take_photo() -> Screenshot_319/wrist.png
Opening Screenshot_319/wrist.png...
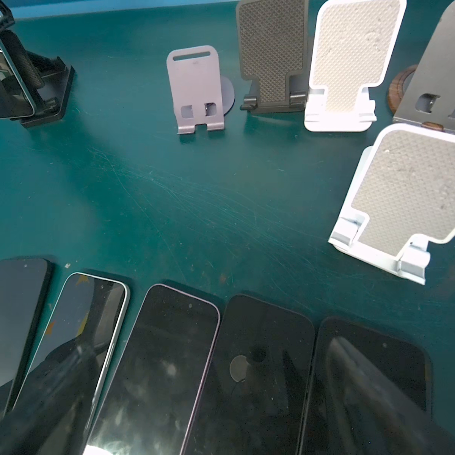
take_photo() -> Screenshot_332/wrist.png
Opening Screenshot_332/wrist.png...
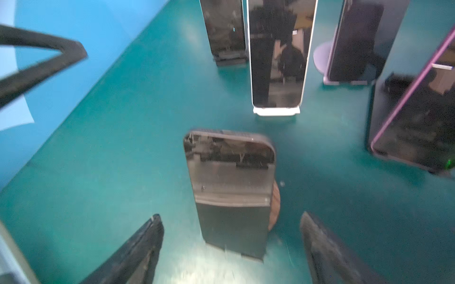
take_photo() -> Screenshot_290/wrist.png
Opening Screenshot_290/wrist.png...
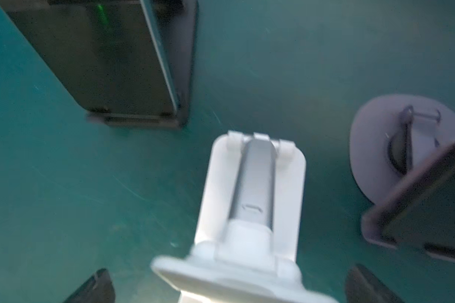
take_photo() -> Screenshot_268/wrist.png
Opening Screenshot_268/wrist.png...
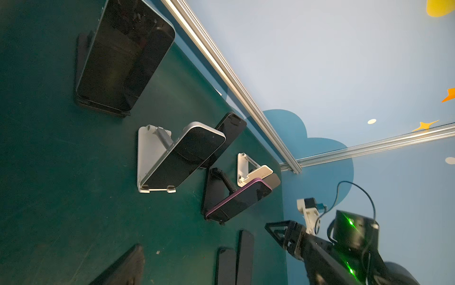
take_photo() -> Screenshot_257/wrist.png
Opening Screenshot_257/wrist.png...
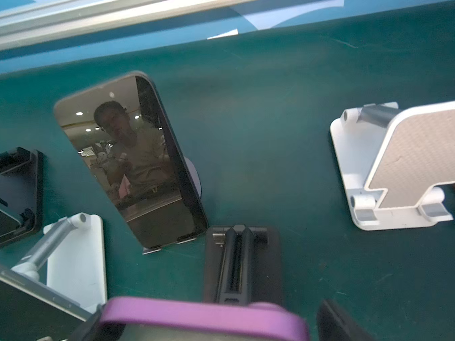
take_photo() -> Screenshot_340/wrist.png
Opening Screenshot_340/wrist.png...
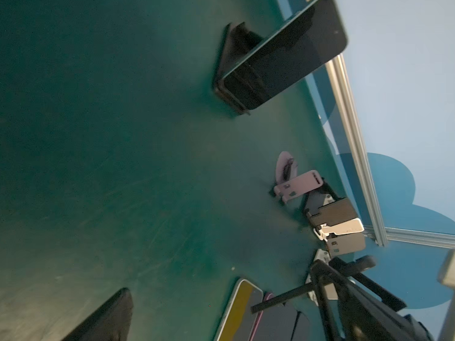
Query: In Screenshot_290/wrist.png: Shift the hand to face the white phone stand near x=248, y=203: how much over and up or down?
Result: 1.2 cm to the right, 1.1 cm up
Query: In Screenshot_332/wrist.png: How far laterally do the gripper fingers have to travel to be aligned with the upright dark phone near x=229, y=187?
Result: 0.2 cm to the right
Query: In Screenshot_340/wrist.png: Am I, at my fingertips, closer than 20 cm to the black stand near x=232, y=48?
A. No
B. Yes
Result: A
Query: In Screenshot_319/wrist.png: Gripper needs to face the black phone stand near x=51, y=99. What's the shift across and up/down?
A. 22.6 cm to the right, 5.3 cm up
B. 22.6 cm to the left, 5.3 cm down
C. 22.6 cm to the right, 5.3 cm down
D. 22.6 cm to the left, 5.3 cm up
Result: D
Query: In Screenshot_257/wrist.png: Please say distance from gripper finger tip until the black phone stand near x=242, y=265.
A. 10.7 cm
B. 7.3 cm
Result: B
